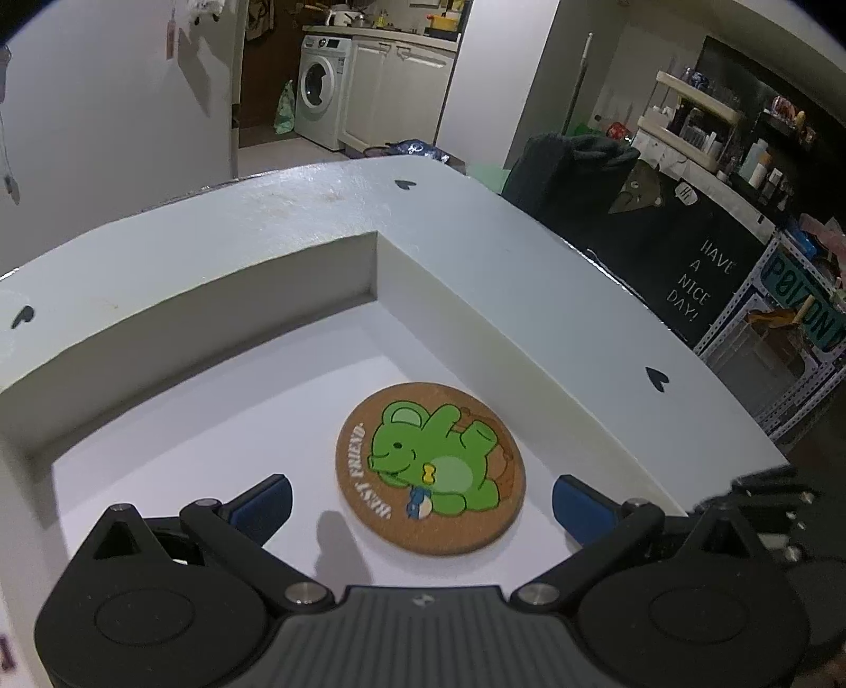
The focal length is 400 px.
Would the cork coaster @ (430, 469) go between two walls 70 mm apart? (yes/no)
no
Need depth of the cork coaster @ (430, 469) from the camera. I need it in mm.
194 mm
